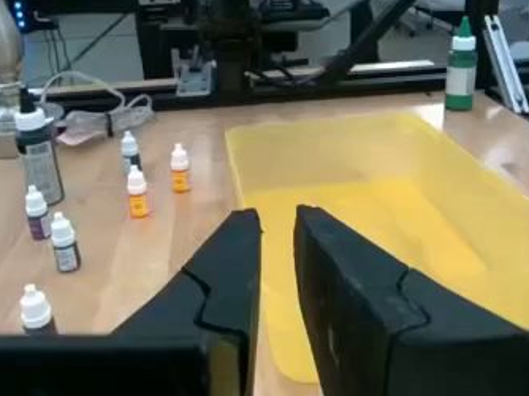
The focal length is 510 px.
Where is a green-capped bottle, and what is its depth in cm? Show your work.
Position in the image: (460, 91)
Edges: (457, 110), (467, 19)
Span in the image = sqrt((467 - 457)^2 + (110 - 19)^2) = 92 px
Real span: about 11.9 cm
Depth = focal length * real span / span in the image = 510 * 11.9 / 92 = 66.0 cm
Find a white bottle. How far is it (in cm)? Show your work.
Position in the image: (65, 241)
Edges: (57, 212), (71, 271)
Span in the image = sqrt((71 - 57)^2 + (271 - 212)^2) = 61 px
Real span: about 4.8 cm
Depth = focal length * real span / span in the image = 510 * 4.8 / 61 = 40.1 cm
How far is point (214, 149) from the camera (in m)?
0.616
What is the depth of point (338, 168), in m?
0.513
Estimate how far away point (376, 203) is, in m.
0.473
